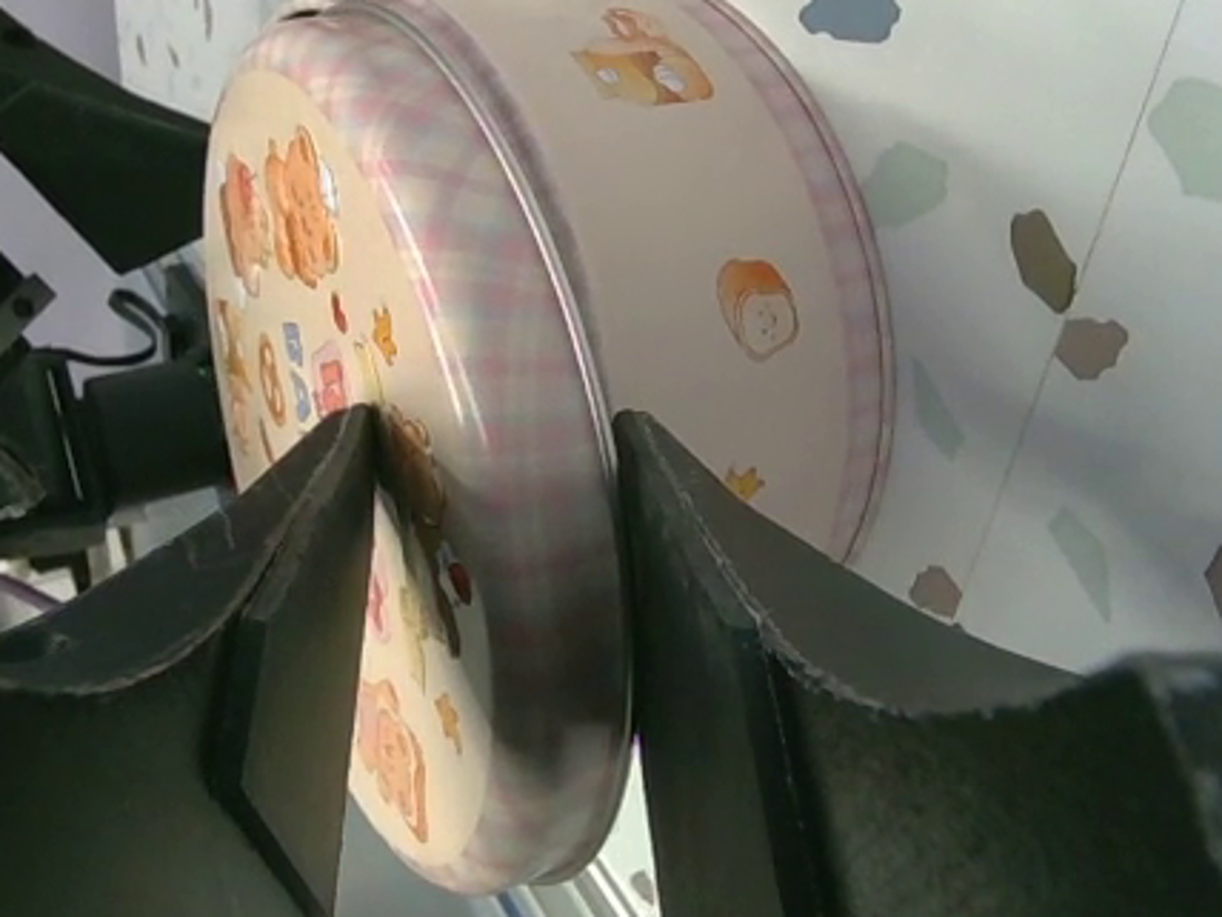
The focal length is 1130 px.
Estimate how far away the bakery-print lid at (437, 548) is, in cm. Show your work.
Actual span ~ 12.2 cm
Endpoints: (343, 12), (498, 889)
Apparent span = sqrt((498 - 343)**2 + (889 - 12)**2) = 891 px
Distance from the camera = focal length * actual span / apparent span = 1130 * 12.2 / 891 = 15.5 cm
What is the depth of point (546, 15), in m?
0.17
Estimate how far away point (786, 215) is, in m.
0.17
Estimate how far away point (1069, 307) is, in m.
0.15
